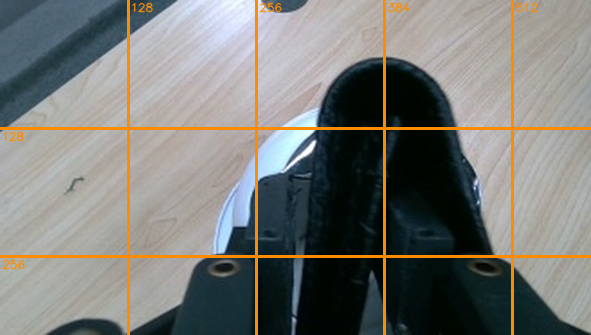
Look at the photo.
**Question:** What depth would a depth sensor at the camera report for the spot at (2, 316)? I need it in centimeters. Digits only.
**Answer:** 27.8

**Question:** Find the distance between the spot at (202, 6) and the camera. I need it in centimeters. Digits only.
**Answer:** 40.9

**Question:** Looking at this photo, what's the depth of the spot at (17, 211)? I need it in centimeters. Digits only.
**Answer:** 31.6

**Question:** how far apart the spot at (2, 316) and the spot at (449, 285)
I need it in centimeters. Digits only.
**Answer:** 33.2

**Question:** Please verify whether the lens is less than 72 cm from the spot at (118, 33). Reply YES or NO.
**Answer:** NO

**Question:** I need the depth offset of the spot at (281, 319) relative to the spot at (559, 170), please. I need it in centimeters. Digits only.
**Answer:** -22.7

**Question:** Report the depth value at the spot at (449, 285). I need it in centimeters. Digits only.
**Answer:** 6.9

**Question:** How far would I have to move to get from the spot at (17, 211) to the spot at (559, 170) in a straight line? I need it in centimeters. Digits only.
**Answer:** 43.5

